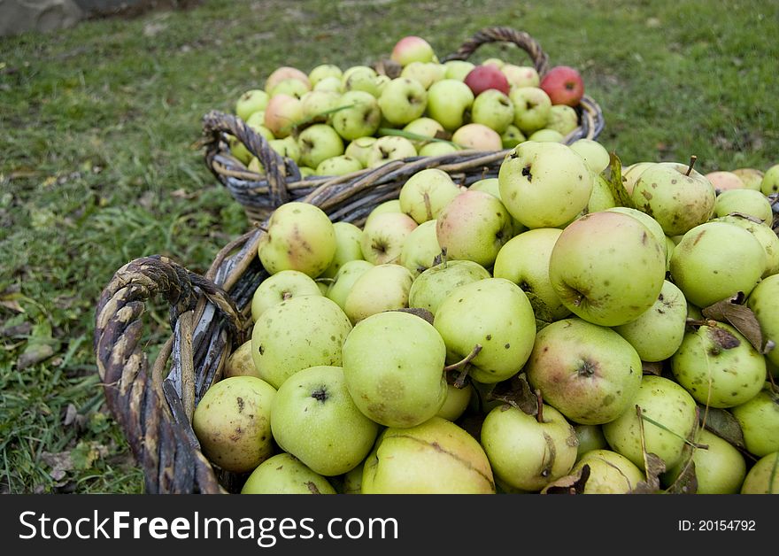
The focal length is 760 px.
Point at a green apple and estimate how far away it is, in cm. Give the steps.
Location: (428, 462)
Edges: (366, 462), (488, 460)
Size in pixels = sqrt((488 - 366)**2 + (462 - 460)**2) = 122 px
Real size ~ 7.6 cm
Distance = focal length * real size / size in pixels = 760 * 7.6 / 122 = 47.3 cm
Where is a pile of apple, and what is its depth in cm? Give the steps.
Location: (405, 111)
Edges: (233, 137), (583, 92)
Size in pixels = sqrt((583 - 233)**2 + (137 - 92)**2) = 353 px
Real size ~ 45.5 cm
Distance = focal length * real size / size in pixels = 760 * 45.5 / 353 = 98.0 cm
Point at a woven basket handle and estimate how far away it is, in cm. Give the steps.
Location: (134, 380)
Edges: (143, 258), (166, 491)
Size in pixels = sqrt((166 - 143)**2 + (491 - 258)**2) = 234 px
Real size ~ 14.3 cm
Distance = focal length * real size / size in pixels = 760 * 14.3 / 234 = 46.4 cm
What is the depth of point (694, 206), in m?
0.591
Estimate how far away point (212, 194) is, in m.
1.278
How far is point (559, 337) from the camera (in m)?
0.511
